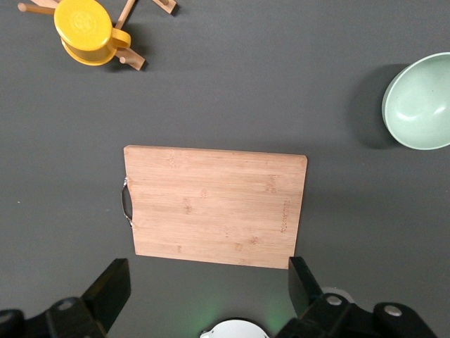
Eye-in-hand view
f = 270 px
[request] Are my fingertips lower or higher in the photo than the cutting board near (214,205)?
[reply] Lower.
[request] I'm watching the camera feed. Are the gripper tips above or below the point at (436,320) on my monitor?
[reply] Above.
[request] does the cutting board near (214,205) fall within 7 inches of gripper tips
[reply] Nope.
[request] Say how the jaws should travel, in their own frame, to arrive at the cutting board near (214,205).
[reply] Left 0.5 inches; down 1.3 inches; forward 14.0 inches.
